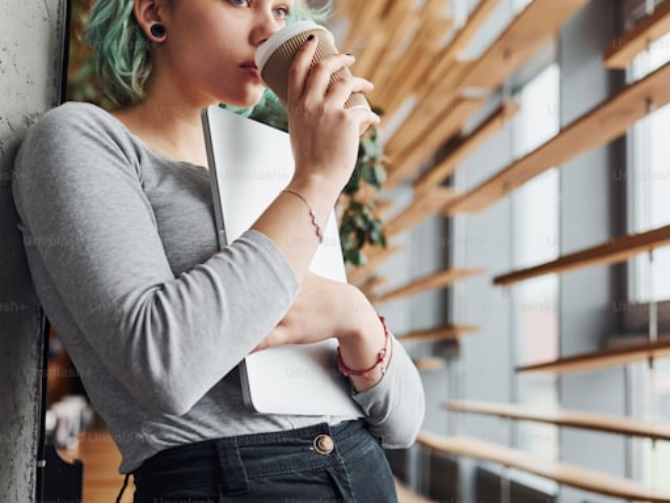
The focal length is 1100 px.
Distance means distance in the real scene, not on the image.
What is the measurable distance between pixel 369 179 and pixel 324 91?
4.38 ft

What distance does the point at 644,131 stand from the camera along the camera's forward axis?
291cm

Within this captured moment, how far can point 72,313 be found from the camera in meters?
1.05

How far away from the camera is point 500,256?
4.20 m

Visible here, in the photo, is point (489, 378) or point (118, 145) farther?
point (489, 378)

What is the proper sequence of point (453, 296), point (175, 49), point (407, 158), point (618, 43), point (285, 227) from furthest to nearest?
point (453, 296), point (407, 158), point (618, 43), point (175, 49), point (285, 227)

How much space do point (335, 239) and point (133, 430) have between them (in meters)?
0.33

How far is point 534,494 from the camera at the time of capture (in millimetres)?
3362

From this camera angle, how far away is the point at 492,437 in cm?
416

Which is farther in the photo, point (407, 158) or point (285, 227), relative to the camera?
point (407, 158)

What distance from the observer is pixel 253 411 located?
109 cm

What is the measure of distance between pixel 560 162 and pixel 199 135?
1123mm

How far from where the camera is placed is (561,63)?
315 cm

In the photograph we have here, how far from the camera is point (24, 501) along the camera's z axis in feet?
4.00

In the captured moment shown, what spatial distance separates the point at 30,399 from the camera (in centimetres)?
123

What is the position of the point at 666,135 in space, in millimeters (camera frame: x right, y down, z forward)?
(870, -302, 2821)

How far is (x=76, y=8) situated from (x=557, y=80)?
1.42 meters

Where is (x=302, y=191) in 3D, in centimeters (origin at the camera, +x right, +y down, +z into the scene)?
(-3, -6, 107)

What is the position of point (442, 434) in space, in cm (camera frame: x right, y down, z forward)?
(47, 79, 484)

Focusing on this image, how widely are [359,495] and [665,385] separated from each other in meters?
1.81

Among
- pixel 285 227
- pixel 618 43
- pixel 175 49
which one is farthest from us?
pixel 618 43

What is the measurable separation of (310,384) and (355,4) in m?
4.37

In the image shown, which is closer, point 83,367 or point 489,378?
point 83,367
